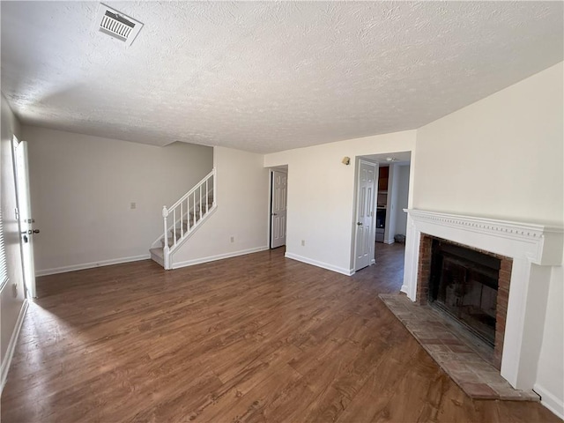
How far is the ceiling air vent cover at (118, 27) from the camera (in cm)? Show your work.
Edges: (98, 11), (139, 32)
Physical size ≈ 26.4 cm
Size in the image = √((139 − 98)² + (32 − 11)²) = 46 px
Focal length ≈ 230 px
Distance from the camera = focal length × physical size / size in the image = 230 × 26.4 / 46 = 132.0 cm
